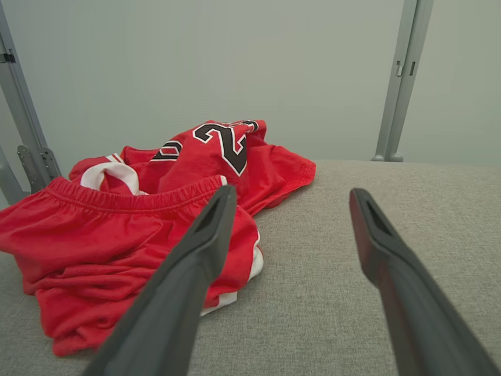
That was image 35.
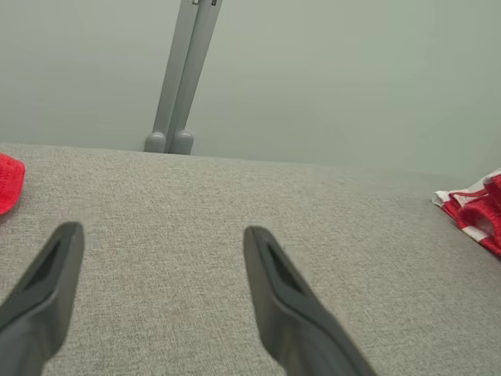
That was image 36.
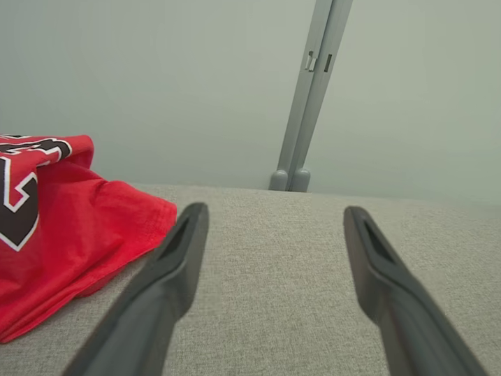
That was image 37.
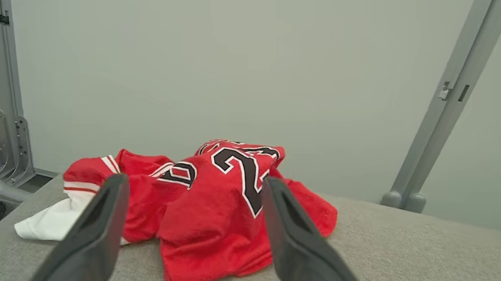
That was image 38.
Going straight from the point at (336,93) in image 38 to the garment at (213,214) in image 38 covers 482mm.
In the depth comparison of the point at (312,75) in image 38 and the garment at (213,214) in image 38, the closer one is the garment at (213,214) in image 38.
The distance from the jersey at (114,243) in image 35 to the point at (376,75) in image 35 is 657mm.
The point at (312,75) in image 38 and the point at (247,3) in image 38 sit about 178mm from each other.
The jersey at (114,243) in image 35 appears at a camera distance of 213mm.
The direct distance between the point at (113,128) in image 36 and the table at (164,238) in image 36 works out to 451mm.
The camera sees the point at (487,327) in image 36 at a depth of 313mm.
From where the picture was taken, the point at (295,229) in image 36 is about 327mm away.
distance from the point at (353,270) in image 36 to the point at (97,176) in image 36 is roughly 203mm
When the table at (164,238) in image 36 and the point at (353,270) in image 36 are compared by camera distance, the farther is the point at (353,270) in image 36.
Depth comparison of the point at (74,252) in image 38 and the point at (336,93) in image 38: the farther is the point at (336,93) in image 38.
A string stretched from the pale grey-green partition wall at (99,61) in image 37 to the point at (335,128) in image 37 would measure 452mm.
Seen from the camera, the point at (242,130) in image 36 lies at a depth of 781mm.
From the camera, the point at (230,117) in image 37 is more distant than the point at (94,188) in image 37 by 395mm.
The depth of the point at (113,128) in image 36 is 655mm.
